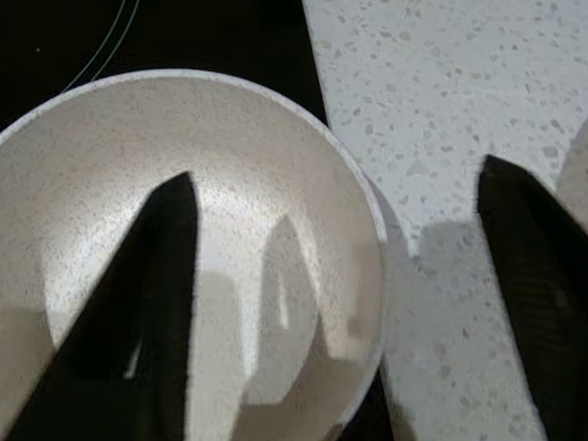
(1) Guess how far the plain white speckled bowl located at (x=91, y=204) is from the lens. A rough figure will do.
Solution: about 8 in
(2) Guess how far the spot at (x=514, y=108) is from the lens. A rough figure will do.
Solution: about 9 in
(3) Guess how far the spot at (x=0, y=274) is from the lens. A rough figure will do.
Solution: about 7 in
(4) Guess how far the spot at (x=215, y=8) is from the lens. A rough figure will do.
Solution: about 9 in
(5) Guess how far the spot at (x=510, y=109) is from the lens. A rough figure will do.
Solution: about 9 in
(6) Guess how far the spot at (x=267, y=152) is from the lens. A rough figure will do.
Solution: about 7 in
